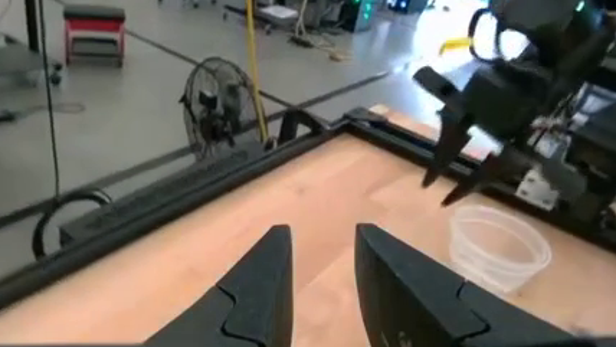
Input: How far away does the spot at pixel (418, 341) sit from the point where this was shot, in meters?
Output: 0.073
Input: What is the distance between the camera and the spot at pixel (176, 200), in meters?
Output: 0.527
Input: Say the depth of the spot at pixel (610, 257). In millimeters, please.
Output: 641
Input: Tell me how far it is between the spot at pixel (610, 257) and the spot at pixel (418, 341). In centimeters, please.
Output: 68.9
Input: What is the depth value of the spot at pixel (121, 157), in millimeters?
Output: 2250
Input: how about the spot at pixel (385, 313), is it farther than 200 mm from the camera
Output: No
